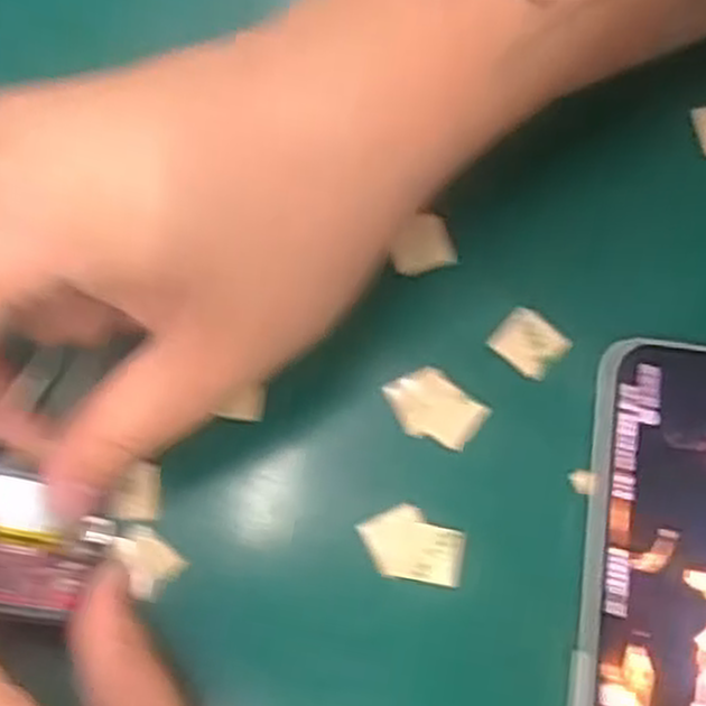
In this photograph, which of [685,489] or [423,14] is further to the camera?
[685,489]

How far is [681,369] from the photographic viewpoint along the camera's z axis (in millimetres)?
256

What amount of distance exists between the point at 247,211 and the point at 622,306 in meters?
0.15

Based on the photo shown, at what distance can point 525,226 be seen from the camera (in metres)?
0.29

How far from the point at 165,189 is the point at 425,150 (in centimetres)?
5.6

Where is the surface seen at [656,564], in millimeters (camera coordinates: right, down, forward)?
(76, 55, 234)

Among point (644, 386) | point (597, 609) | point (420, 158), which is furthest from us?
point (644, 386)

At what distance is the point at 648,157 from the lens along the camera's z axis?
11.43 inches

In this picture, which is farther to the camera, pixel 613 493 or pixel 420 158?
pixel 613 493

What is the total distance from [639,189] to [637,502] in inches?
3.89

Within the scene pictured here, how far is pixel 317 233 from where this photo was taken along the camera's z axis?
19.1 cm

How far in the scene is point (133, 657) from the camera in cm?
18.9

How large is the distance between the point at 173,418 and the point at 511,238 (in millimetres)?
135

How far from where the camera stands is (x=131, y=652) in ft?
0.62

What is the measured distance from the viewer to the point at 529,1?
20.8 cm

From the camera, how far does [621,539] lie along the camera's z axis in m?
0.24

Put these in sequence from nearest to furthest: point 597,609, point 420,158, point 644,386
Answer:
point 420,158
point 597,609
point 644,386

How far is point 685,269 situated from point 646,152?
0.117ft

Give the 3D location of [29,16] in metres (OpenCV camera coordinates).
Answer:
(-0.159, -0.159, 0.461)

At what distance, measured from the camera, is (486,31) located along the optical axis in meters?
0.21

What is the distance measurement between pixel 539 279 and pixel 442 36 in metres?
0.11

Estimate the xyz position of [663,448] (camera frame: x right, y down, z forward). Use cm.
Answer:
(8.0, 2.7, 24.6)

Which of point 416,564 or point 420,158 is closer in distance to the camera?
point 420,158
